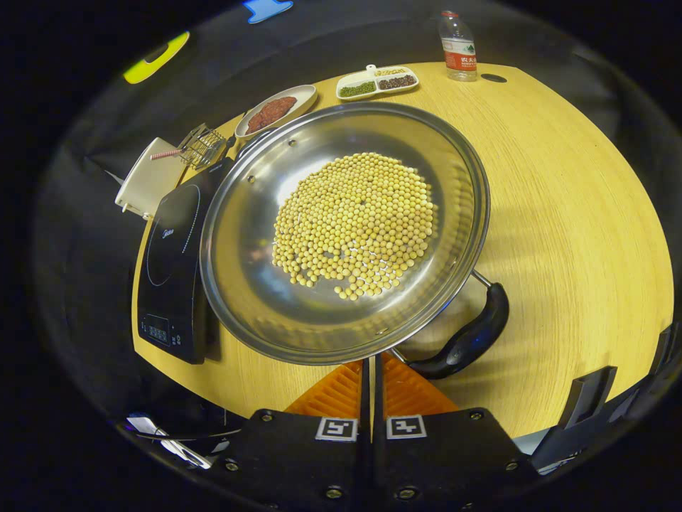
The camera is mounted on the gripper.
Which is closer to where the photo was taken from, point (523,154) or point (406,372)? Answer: point (406,372)
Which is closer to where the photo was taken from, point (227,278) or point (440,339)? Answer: point (440,339)
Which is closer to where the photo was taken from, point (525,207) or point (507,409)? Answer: point (507,409)
